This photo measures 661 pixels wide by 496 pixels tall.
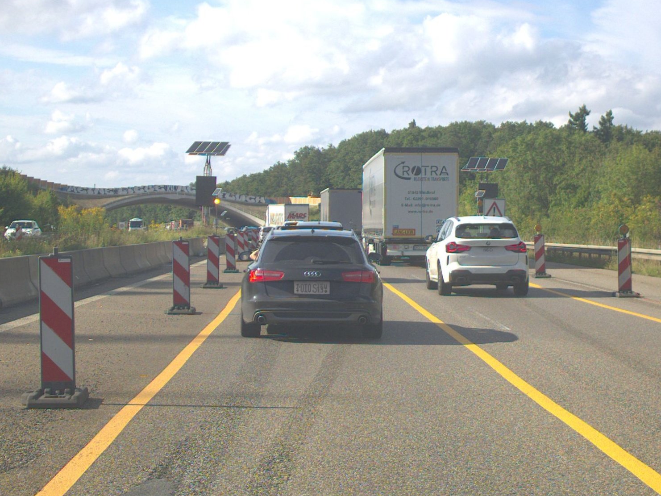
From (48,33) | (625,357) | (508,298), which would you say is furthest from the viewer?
(508,298)

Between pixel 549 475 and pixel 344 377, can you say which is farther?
pixel 344 377

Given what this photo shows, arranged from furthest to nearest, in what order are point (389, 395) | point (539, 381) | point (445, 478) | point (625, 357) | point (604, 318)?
1. point (604, 318)
2. point (625, 357)
3. point (539, 381)
4. point (389, 395)
5. point (445, 478)

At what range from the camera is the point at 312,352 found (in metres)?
17.9

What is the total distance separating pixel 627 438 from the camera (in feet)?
35.7

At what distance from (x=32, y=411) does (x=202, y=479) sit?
3667 mm

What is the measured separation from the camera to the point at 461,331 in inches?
856

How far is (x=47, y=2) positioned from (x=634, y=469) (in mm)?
6059

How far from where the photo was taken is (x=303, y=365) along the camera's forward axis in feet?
53.3

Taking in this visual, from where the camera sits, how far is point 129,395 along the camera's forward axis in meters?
12.6

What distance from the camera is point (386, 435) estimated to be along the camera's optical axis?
10974 mm

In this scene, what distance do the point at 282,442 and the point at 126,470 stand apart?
1.48 metres

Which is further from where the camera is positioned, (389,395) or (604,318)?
(604,318)

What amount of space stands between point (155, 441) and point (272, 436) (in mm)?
853

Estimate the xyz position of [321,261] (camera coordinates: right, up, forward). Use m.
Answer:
(-0.11, -0.17, 18.99)

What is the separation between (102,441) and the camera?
1050cm

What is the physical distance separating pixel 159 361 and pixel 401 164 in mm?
35248

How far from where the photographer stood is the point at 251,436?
1081cm

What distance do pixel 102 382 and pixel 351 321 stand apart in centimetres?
513

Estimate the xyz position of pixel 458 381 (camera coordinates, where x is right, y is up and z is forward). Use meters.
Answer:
(1.24, -1.29, 14.90)

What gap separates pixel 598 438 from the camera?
35.7ft

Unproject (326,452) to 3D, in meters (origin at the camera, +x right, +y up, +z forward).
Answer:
(-0.03, -1.35, 10.20)

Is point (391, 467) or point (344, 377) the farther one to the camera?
point (344, 377)
